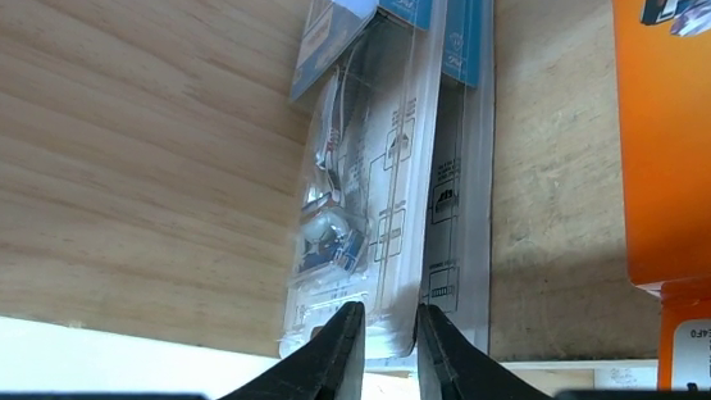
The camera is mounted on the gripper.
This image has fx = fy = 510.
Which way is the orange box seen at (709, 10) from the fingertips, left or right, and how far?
Right by 7 cm
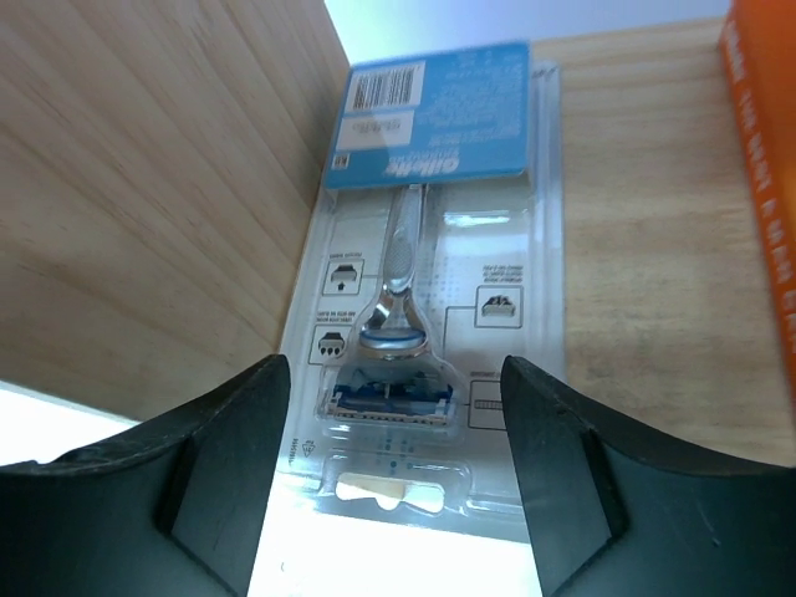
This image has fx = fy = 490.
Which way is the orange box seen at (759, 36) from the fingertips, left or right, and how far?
Right by 13 cm
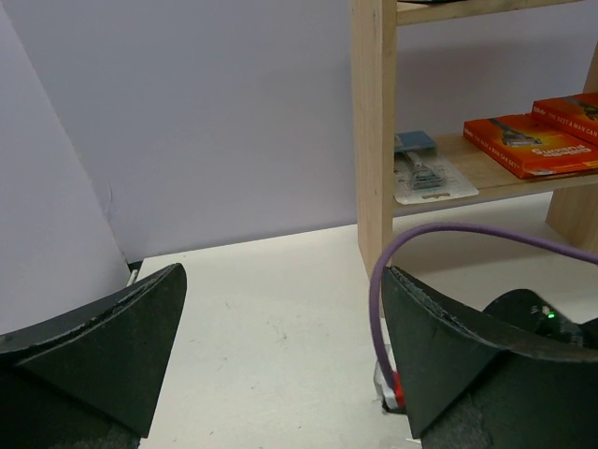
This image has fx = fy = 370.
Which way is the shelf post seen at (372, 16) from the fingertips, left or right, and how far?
Right by 8 cm
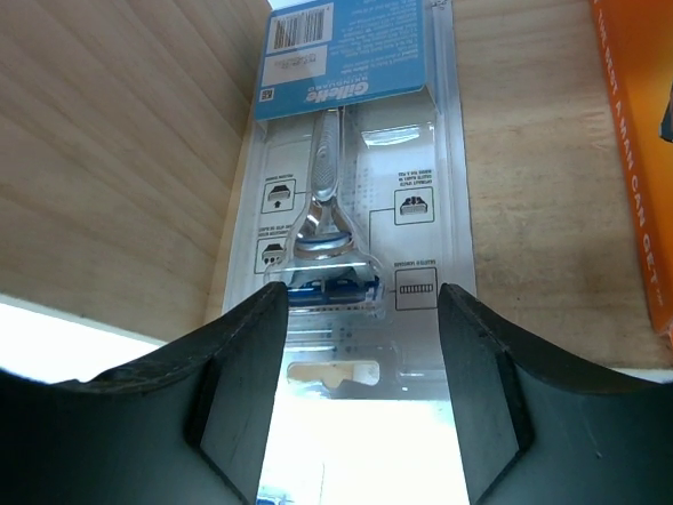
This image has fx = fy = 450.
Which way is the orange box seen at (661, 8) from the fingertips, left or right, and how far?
Right by 12 cm
